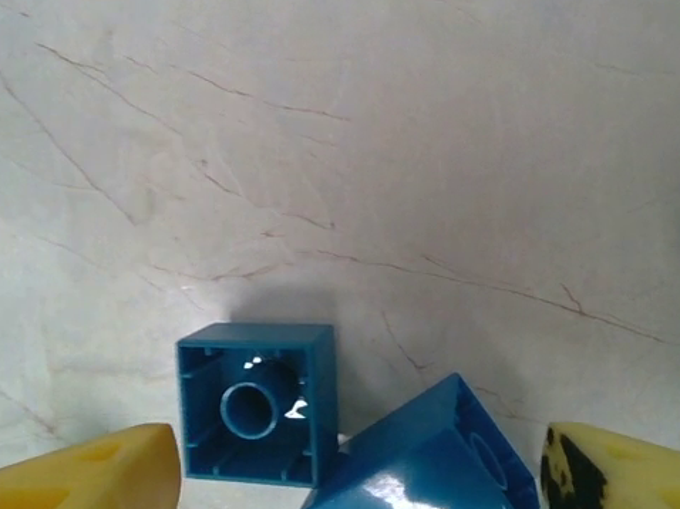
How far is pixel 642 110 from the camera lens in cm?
11.8

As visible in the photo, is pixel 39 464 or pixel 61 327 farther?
pixel 61 327

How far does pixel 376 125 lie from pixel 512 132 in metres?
0.031

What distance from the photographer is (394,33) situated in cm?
12.8

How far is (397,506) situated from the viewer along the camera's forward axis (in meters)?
0.108

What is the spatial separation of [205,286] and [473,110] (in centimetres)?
8.0

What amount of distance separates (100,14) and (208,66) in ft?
0.112

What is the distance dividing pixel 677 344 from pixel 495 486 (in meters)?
0.054

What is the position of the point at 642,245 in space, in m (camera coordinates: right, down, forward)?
(0.066, -0.002, 0.121)

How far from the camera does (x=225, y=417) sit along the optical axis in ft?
0.410

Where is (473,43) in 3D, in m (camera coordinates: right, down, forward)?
(0.030, -0.048, 0.125)

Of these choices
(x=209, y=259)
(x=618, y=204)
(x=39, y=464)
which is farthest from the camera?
(x=209, y=259)

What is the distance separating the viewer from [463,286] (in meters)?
0.131

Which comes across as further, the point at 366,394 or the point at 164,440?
the point at 366,394

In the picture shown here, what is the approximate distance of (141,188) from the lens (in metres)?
0.148

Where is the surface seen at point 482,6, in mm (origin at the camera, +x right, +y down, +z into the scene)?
(32, -56, 123)

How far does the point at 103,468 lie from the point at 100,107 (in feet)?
0.345

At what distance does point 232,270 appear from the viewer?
0.144 metres

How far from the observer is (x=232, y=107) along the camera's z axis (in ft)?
0.458

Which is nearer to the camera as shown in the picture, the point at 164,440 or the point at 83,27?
the point at 164,440

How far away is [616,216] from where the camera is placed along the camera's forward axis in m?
0.121

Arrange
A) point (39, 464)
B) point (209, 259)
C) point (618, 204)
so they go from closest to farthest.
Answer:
point (39, 464) < point (618, 204) < point (209, 259)

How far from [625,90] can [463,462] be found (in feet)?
0.278
